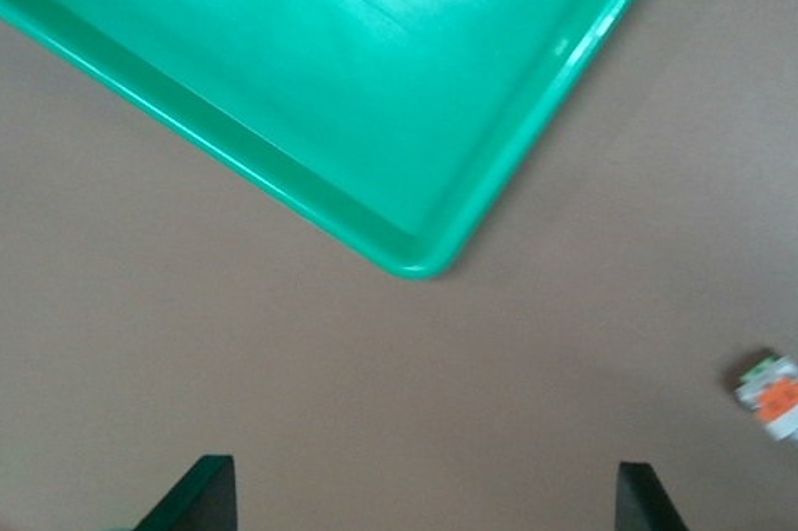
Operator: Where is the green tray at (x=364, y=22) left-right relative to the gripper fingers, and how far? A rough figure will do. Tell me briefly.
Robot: Estimate: 0.05 m left.
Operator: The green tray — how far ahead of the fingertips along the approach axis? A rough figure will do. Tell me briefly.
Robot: The green tray: 0.24 m.
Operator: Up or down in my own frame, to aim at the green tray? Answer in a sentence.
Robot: Shift up, then it points at the green tray.
